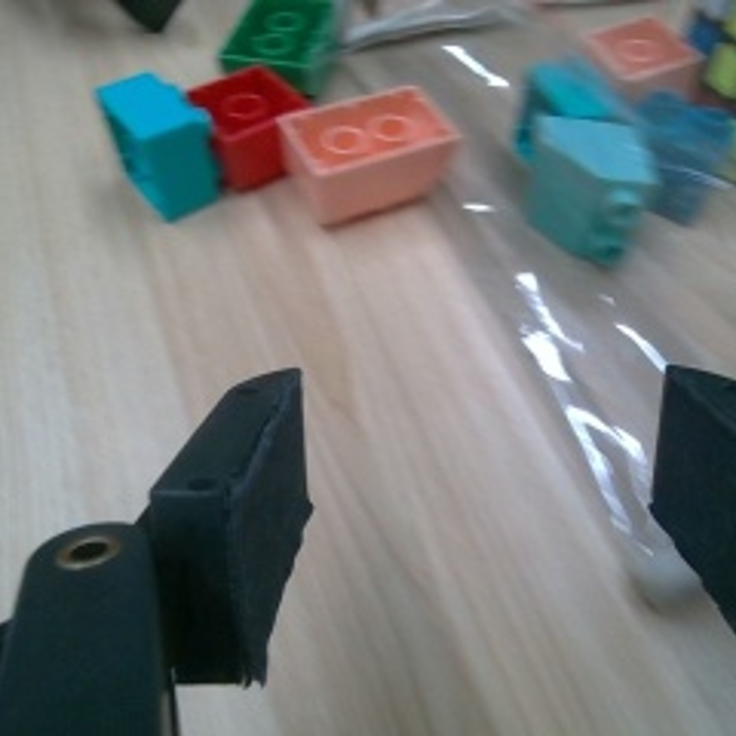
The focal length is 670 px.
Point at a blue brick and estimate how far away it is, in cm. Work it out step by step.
Location: (157, 127)
Edge pixels: (139, 74), (194, 211)
Size in the image = √((194 - 139)² + (211 - 74)²) = 148 px
True size ≈ 4.3 cm
Depth = focal length · true size / size in the image = 670 · 4.3 / 148 = 19.5 cm
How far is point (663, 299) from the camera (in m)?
0.203
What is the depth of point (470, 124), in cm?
24.9
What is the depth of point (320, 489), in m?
0.162
